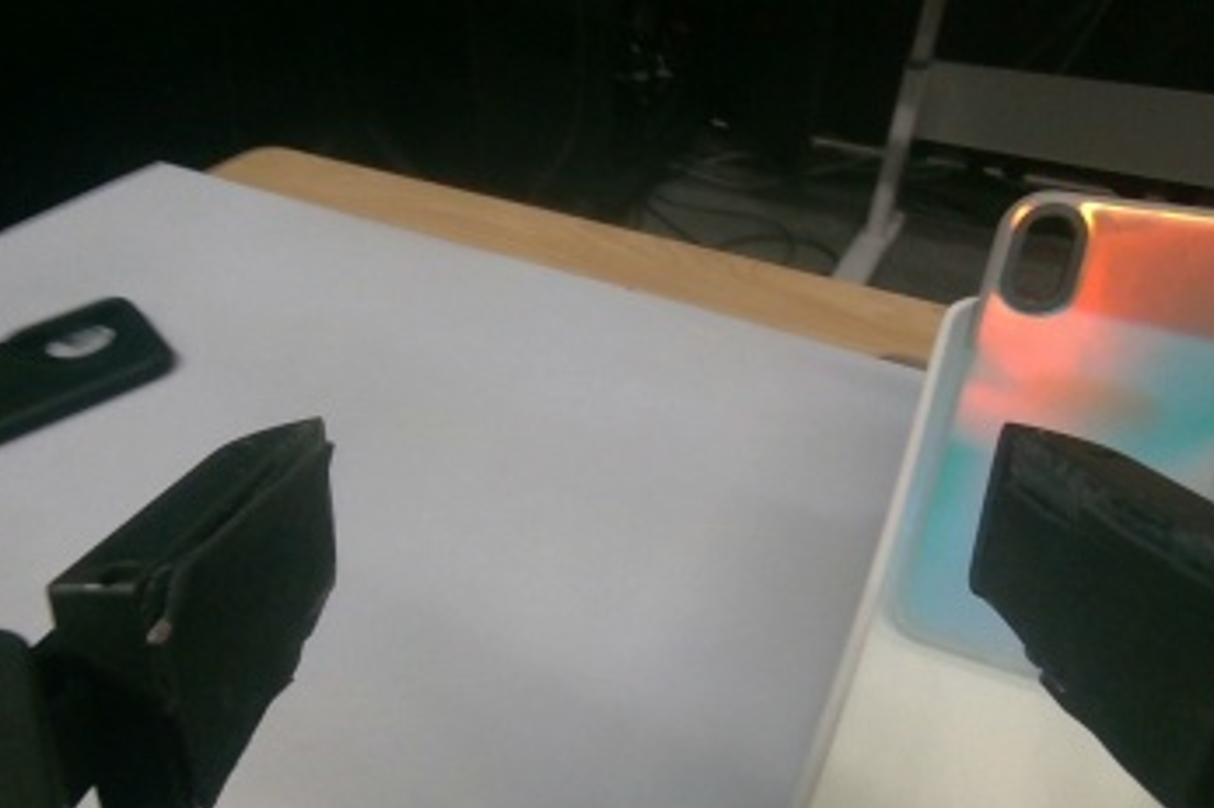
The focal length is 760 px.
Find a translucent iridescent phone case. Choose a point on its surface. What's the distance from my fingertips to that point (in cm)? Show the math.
Where the fingertips would meet: pixel (635, 462), depth ≈ 11.2 cm
Translucent iridescent phone case: pixel (1135, 295), depth ≈ 21.8 cm
Forward = object depth - fingertip depth = 21.8 - 11.2 = 10.6 cm
Right of the fingertips ≈ 15.3 cm
Down from the fingertips ≈ -4.2 cm
Total distance = sqrt(forward^2 + right^2 + down^2) = sqrt(10.6^2 + 15.3^2 + (-4.2)^2) = 19.1 cm
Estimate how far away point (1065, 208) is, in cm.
21.9
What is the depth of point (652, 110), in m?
1.81
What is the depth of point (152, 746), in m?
0.06
